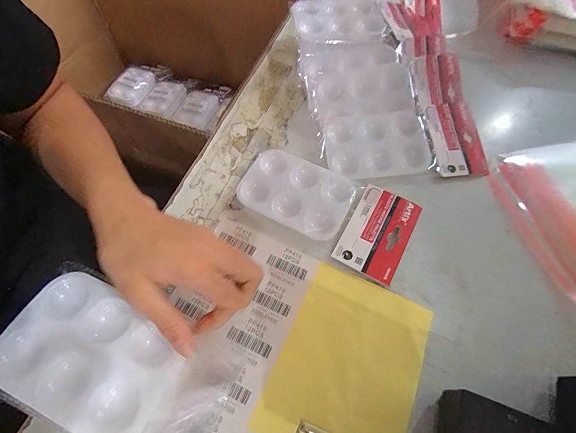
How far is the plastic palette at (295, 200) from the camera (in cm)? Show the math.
Edge pixels: (247, 170), (345, 216)
Actual span ≈ 12.5 cm
Span in pixels = √((345 - 247)² + (216 - 170)²) = 108 px
Focal length ≈ 310 px
Distance from the camera = focal length × actual span / span in pixels = 310 × 12.5 / 108 = 35.9 cm
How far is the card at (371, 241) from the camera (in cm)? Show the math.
Edge pixels: (396, 195), (357, 272)
Actual span ≈ 9.3 cm
Span in pixels = √((396 - 357)² + (272 - 195)²) = 86 px
Distance from the camera = focal length × actual span / span in pixels = 310 × 9.3 / 86 = 33.5 cm
